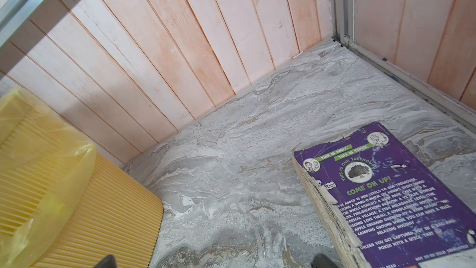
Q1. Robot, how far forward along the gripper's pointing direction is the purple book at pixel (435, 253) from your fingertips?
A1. The axial distance from the jaws to the purple book at pixel (435, 253) is 6.5 centimeters.

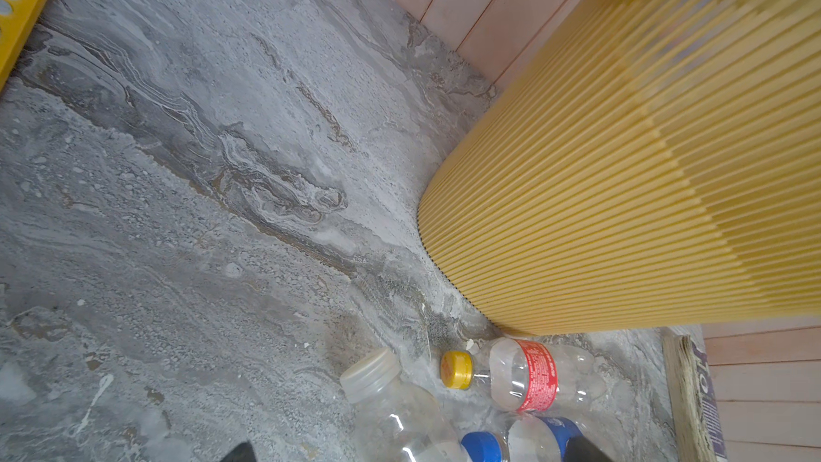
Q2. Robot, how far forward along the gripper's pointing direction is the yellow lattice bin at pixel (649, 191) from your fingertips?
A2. The axial distance from the jaws to the yellow lattice bin at pixel (649, 191) is 10.0 centimeters.

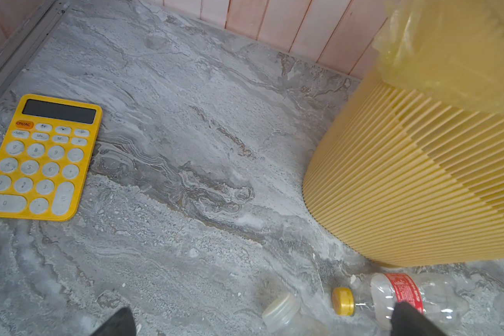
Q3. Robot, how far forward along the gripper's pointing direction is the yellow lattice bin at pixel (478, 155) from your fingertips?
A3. The axial distance from the jaws to the yellow lattice bin at pixel (478, 155) is 9.9 centimeters.

